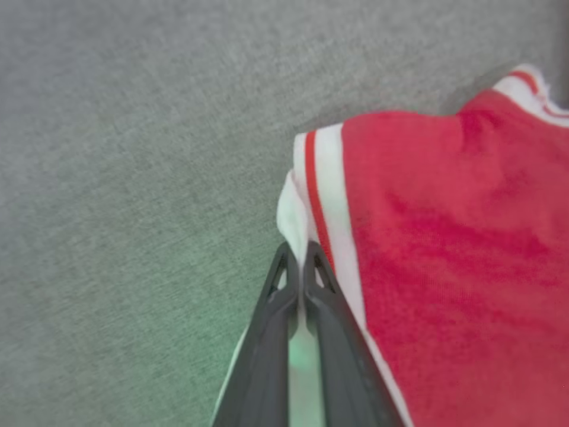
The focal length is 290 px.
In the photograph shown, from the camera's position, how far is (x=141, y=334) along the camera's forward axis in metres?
0.114

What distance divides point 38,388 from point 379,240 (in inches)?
5.60

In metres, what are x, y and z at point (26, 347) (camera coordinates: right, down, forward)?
(-0.099, 0.052, 0.115)

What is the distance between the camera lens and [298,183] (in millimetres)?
104

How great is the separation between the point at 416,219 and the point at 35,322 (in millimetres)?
147

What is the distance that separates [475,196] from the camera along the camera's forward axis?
0.101m

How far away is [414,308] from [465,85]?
0.293 ft

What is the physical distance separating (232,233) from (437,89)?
98 mm

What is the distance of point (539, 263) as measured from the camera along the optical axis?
0.101 meters

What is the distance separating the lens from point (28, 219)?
112mm

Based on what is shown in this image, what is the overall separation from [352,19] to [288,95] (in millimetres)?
39

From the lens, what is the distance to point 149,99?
110mm

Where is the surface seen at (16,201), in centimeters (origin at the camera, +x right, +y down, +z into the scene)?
(-10.0, -0.4, 11.1)

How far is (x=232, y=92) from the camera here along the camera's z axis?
0.109m

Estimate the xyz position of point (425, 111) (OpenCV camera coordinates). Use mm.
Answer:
(55, -40, 110)

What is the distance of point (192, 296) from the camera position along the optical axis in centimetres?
11.3

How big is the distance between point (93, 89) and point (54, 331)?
9.2 centimetres

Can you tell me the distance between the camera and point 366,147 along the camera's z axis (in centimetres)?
10.0
